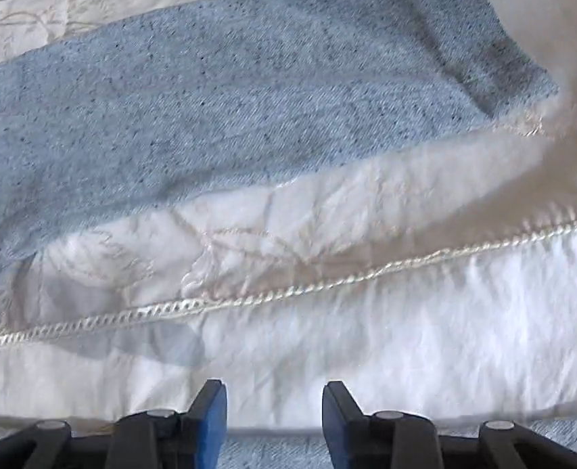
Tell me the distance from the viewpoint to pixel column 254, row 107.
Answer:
Depth: 25.8 centimeters.
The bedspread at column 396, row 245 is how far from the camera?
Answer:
Roughly 22.2 centimeters.
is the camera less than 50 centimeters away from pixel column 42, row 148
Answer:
Yes.
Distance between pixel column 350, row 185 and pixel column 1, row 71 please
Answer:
They're about 24.2 centimeters apart.
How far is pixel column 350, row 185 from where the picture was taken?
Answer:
About 23.8 centimeters from the camera.
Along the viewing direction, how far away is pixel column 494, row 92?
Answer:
Close to 25.1 centimeters.
